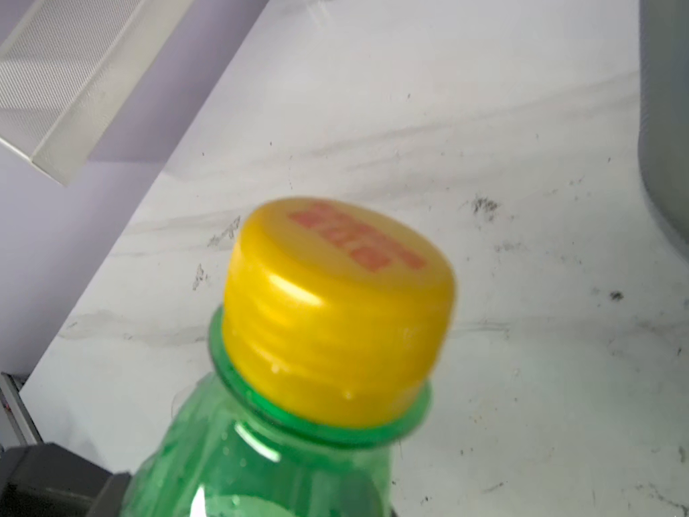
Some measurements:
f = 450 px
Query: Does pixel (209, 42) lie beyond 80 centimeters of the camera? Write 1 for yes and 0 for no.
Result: 0
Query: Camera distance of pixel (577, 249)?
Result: Around 34.6 centimeters
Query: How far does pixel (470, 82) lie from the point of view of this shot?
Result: Around 43.9 centimeters
